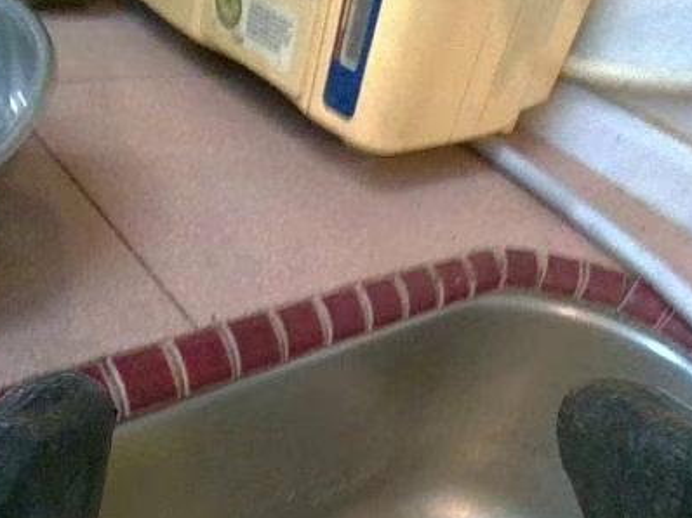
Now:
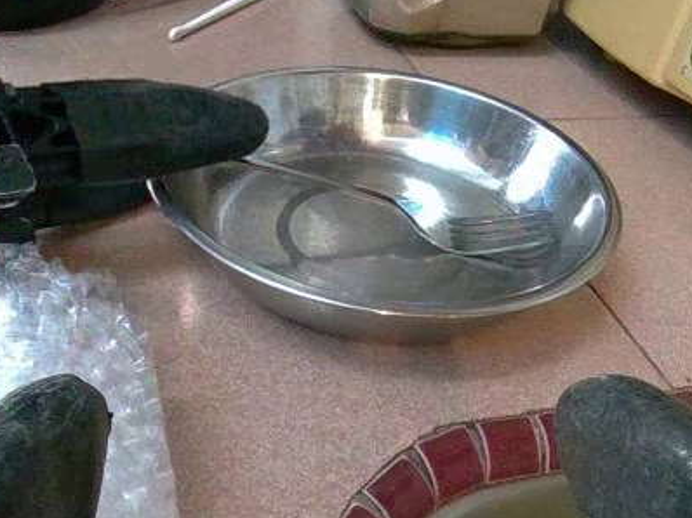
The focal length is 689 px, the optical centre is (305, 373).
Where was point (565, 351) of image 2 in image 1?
[85, 308]
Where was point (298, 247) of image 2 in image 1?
out of view
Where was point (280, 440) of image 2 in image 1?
out of view
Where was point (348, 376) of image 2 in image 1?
out of view
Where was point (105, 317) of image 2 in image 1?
out of view
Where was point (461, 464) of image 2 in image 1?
out of view
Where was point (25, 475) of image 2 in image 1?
on the gripper
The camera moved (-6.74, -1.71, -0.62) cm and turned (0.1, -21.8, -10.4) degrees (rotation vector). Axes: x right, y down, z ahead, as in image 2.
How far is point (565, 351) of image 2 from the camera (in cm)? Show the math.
Same point in image 1: (85, 308)
Lens distortion: small
Corrected for the turn = (85, 308) rotated by (-0.1, 21.8, 10.4) degrees = (367, 298)
Parallax in x = 367 − 565 = -198 px
Pixels from centre = 367 − 305 = 62 px
Depth = (focal length × move right − pixels from centre × move ahead) ÷ parallax = (689 × (-6.74) − 62 × (-0.62)) ÷ (-198) = (-4643.86 − (-38.44)) ÷ (-198) = -4605.42 ÷ (-198) = 23.3 cm
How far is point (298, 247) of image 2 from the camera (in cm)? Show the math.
Same point in image 1: out of view, so can't triangulate
Depth by eye ≈ 25.7 cm
